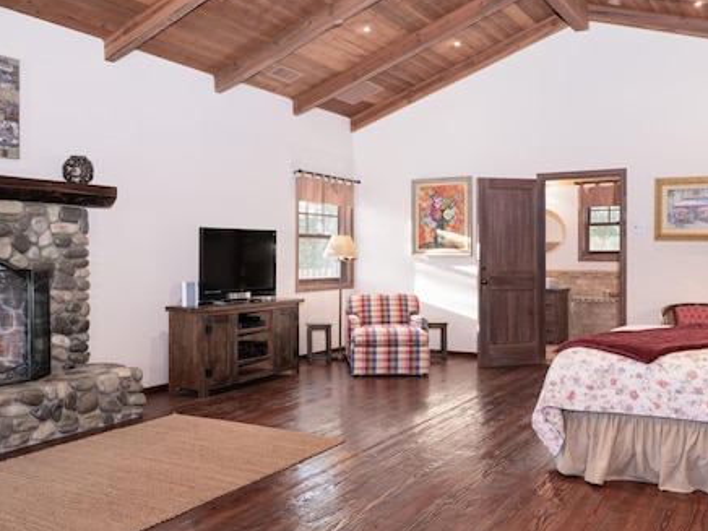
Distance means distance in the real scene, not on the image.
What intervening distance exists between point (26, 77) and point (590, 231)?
723cm

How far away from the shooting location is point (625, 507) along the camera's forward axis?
3304 mm

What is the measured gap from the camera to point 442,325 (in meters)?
7.76

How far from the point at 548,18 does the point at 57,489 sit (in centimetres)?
632

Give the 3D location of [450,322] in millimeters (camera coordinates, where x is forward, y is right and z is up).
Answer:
(8183, 1121, -659)

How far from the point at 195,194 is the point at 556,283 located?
516cm

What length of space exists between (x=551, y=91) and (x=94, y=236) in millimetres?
4938

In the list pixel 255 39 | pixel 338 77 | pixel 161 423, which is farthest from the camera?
pixel 338 77

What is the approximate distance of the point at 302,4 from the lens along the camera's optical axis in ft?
18.7

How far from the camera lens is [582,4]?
675cm

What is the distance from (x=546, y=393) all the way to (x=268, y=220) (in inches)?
167

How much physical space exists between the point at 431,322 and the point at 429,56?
2950 mm

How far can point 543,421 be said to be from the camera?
3.77 m

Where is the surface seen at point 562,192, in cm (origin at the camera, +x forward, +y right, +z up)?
(977, 289, 101)

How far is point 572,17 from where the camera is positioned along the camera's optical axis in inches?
261

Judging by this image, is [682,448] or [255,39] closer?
[682,448]

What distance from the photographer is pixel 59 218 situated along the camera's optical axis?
5019 millimetres

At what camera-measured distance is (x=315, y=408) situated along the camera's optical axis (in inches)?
212

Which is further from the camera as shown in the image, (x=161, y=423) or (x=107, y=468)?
(x=161, y=423)

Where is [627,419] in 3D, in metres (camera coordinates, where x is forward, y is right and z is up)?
(3.63, 1.41, -0.79)

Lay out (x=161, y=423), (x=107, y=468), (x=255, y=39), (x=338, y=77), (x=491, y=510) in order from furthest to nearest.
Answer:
(x=338, y=77) > (x=255, y=39) > (x=161, y=423) > (x=107, y=468) > (x=491, y=510)

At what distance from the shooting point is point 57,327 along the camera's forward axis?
503 centimetres

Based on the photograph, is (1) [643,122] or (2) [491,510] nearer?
(2) [491,510]
